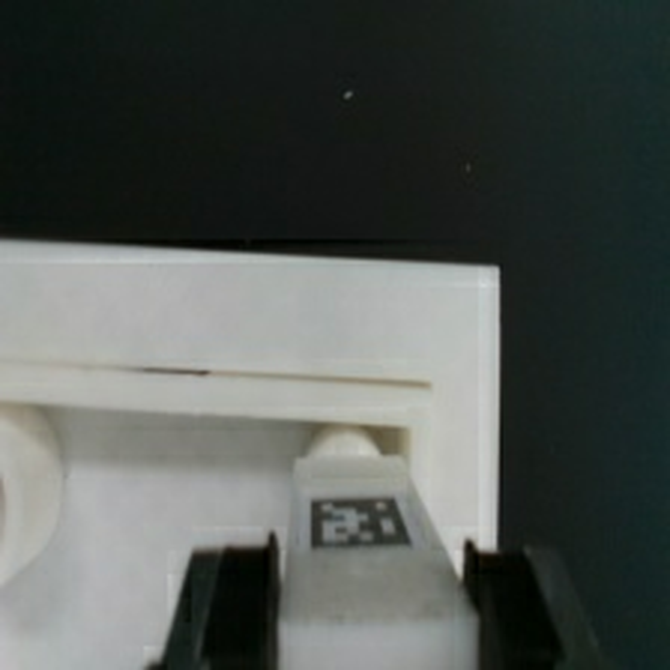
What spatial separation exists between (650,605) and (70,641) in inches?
8.22

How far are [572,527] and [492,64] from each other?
99 mm

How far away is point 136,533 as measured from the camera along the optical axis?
16.6cm

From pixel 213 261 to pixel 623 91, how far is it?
14.7 cm

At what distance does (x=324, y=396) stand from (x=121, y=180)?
87 millimetres

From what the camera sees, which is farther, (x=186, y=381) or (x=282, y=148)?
(x=282, y=148)

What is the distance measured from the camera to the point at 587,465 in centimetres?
17.2

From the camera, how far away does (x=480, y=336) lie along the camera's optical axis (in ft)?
0.46

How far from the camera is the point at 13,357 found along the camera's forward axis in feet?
0.46

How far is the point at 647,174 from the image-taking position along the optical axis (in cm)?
17.1

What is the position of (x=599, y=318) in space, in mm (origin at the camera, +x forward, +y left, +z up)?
(171, -94, 2)

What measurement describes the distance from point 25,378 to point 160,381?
3.9 cm

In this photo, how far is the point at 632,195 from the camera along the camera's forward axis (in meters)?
0.17

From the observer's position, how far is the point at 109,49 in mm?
166

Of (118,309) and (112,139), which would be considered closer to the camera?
(118,309)

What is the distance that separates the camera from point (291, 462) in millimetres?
167

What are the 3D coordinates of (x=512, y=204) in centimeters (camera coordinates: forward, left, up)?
(17.0, -6.2, 2.5)

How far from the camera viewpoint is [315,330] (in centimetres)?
14.0

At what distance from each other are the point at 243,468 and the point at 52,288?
67 mm

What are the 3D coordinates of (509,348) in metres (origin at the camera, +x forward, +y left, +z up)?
(0.171, -0.061, -0.004)

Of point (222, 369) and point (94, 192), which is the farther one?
point (94, 192)
